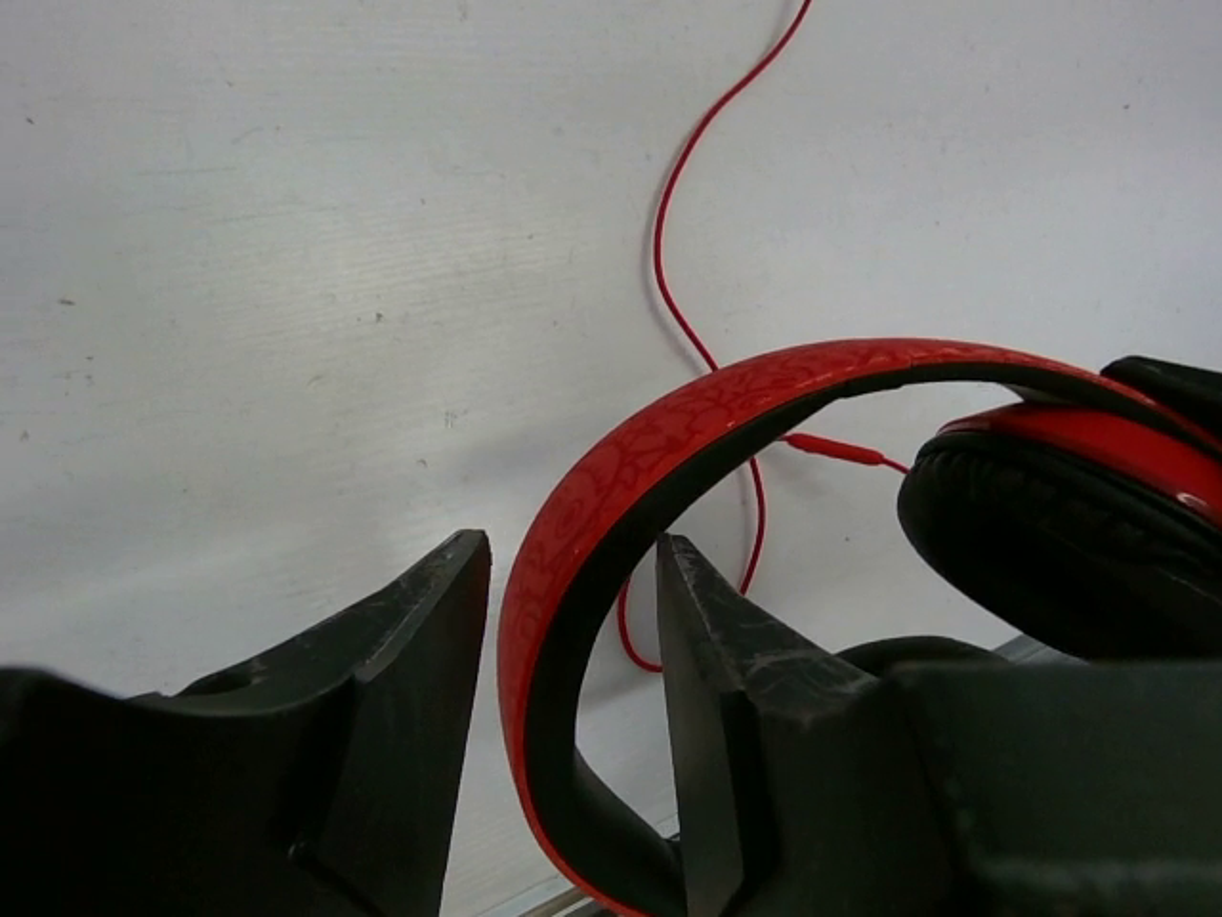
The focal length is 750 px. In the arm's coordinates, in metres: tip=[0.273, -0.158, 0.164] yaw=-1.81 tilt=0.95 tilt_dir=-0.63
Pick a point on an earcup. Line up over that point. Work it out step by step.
Earcup: at (1075, 553)
Spot straight below the gripper: (569, 550)
Error right in the image ~ 0.102 m
Error up in the image ~ -0.003 m
Image right, in the arm's axes = (cos(yaw), sin(yaw)) = (cos(-1.81), sin(-1.81)) = (-0.237, -0.972)
Image up, in the arm's axes = (-sin(yaw), cos(yaw)) = (0.972, -0.237)
Move = error right * image right + error up * image up = 0.102 * (-0.237, -0.972) + (-0.003) * (0.972, -0.237) = (-0.027, -0.098) m
New position = tip + move = (0.273, -0.158) + (-0.027, -0.098) = (0.246, -0.256) m
Length of the move = sqrt((-0.027)**2 + (-0.098)**2) = 0.102 m
Lined up before the move (within 0.02 m)? 0.102 >= 0.02, so no
